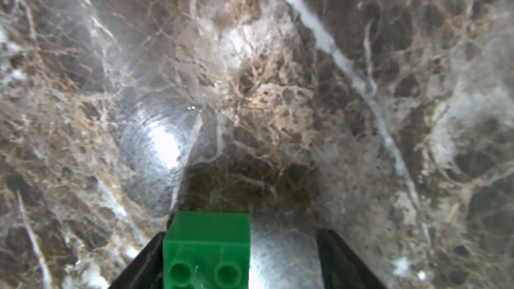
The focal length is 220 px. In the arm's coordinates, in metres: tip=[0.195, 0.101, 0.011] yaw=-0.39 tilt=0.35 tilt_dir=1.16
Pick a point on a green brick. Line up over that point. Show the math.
Green brick: at (205, 251)
Going straight down, the gripper lands at: (242, 239)
Error right in the picture: about -0.013 m
Error up in the picture: about 0.010 m (as if seen from straight overhead; perspective puts the point's pixel below the landing spot)
Picture right, in the arm's axes = (cos(yaw), sin(yaw)) = (cos(-0.39), sin(-0.39)) = (0.925, -0.380)
Picture up, in the arm's axes = (-sin(yaw), cos(yaw)) = (0.380, 0.925)
Move = error right * picture right + error up * picture up = -0.013 * (0.925, -0.380) + 0.010 * (0.380, 0.925) = (-0.008, 0.014) m
Goal = tip + move = (0.195, 0.101) + (-0.008, 0.014) = (0.187, 0.115) m
Length of the move = sqrt((-0.008)^2 + 0.014^2) = 0.016 m
Lined up before moving (within 0.02 m)? 0.016 < 0.02, so yes
